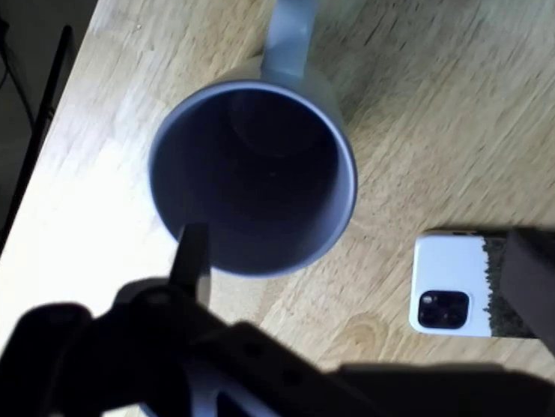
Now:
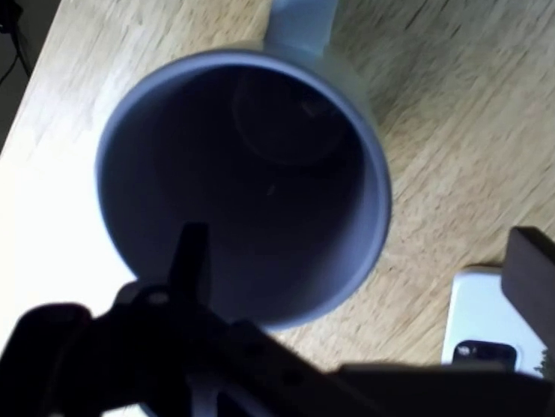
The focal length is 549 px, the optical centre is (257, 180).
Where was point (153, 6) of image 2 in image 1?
[162, 35]
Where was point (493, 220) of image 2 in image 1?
[442, 192]
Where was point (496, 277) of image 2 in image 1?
[449, 239]
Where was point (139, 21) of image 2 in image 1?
[151, 47]
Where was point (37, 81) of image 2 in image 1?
[66, 99]
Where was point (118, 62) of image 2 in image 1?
[135, 81]
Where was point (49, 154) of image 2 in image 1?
[78, 160]
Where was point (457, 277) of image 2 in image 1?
[418, 240]
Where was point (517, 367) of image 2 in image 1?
[469, 309]
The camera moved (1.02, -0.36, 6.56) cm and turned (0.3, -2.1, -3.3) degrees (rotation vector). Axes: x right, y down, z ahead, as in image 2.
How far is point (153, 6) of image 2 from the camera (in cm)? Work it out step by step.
Same point in image 1: (162, 35)
Lens distortion: small
With the camera's turn undone = (162, 35) rotated by (-0.3, 2.1, 3.3) degrees = (191, 34)
Disparity in x = 191 − 153 = 38 px
Pixels from centre = 191 − 257 = -66 px
Depth = (focal length × move right − pixels from centre × move ahead) ÷ disparity = (549 × 1.02 − (-66) × 6.56) ÷ 38 = (559.98 − (-432.96)) ÷ 38 = 992.94 ÷ 38 = 26.1 cm
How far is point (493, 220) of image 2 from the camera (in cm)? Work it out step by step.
Same point in image 1: (442, 192)
Lens distortion: small
With the camera's turn undone = (442, 192) rotated by (-0.3, 2.1, 3.3) degrees = (464, 206)
Disparity in x = 464 − 493 = -29 px
Pixels from centre = 464 − 257 = 207 px
Depth = (focal length × move right − pixels from centre × move ahead) ÷ disparity = (549 × 1.02 − 207 × 6.56) ÷ (-29) = (559.98 − 1357.92) ÷ (-29) = -797.94 ÷ (-29) = 27.5 cm
